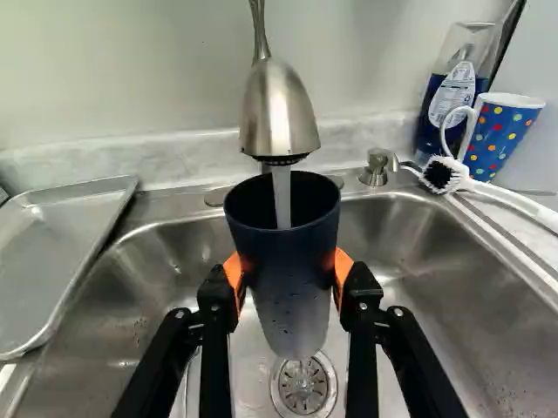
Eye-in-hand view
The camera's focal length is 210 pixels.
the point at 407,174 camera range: 42.5 centimetres
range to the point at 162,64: 32.9 centimetres
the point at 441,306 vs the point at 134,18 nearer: the point at 134,18
